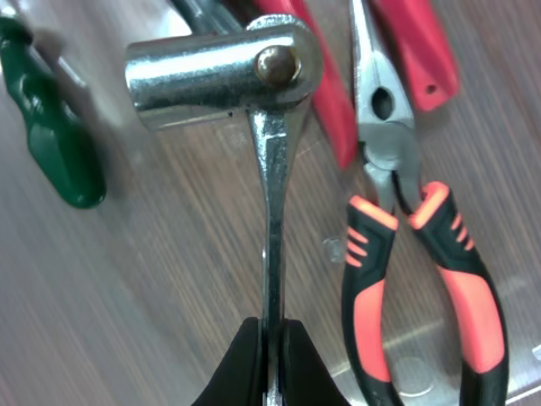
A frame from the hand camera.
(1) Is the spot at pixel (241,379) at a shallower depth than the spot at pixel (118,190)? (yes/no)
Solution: Yes.
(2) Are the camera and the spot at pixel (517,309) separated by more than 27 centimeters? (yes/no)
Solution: No.
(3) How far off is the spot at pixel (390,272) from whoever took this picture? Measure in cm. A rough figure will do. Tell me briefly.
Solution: It's 15 centimeters away.
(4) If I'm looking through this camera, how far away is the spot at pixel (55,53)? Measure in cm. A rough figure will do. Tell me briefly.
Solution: Roughly 14 centimeters.
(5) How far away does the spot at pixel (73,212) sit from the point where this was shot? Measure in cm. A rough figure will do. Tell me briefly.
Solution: Roughly 16 centimeters from the viewpoint.
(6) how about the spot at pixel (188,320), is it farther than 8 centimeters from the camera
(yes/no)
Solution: Yes.
